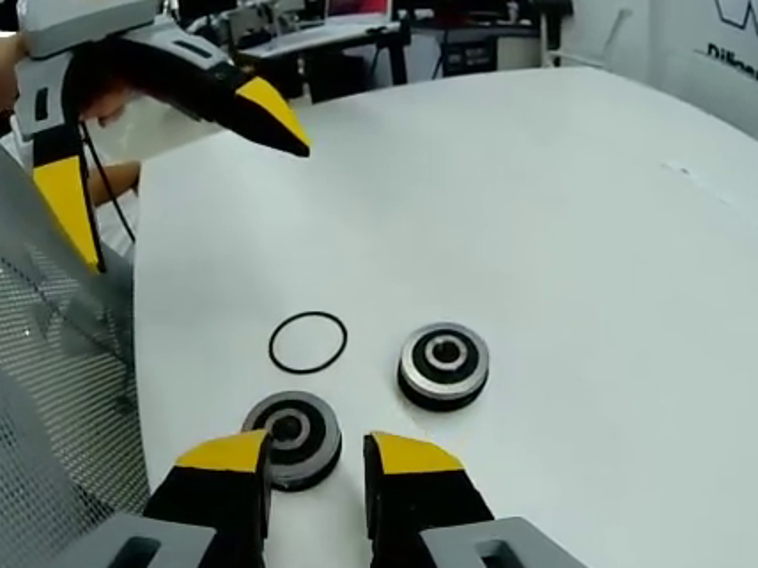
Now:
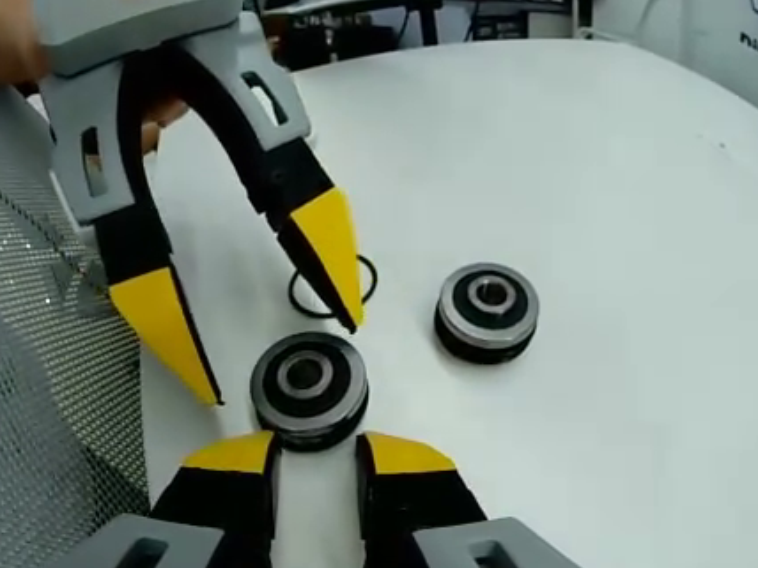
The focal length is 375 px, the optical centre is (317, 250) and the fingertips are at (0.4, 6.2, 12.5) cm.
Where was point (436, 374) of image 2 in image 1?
[400, 420]
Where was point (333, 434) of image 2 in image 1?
[314, 477]
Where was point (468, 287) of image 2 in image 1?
[425, 347]
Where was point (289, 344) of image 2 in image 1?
[273, 402]
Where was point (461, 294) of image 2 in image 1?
[419, 354]
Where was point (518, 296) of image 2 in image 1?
[469, 353]
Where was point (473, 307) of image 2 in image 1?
[430, 365]
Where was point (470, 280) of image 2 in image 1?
[427, 340]
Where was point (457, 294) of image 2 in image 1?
[416, 354]
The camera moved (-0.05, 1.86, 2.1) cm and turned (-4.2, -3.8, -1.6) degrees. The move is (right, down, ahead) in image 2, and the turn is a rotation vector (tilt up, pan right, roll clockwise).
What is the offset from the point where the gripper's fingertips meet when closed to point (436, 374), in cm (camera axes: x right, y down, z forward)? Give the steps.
In image 1: (400, 420)
Lens distortion: too large to triangulate
Depth by eye ≈ 13.5 cm
Right of the camera ≈ 4.6 cm
Down from the camera ≈ 4.8 cm
From the fingertips = (right, down, depth) − fingertips = (4.6, 4.8, 13.5) − (0.4, 6.2, 12.5) = (4.2, -1.4, 1.0) cm
Would closing now pinch that exact spot? maybe
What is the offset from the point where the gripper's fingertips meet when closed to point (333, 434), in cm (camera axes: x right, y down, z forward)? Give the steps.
In image 1: (314, 477)
Lens distortion: too large to triangulate
Depth by eye ≈ 11.3 cm
Right of the camera ≈ 0.5 cm
Down from the camera ≈ 6.1 cm
From the fingertips = (right, down, depth) − fingertips = (0.5, 6.1, 11.3) − (0.4, 6.2, 12.5) = (0.1, -0.1, -1.2) cm
Would closing now pinch that exact spot? yes
